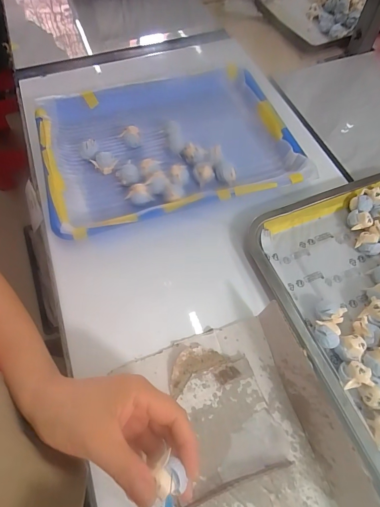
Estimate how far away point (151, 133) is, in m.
0.425
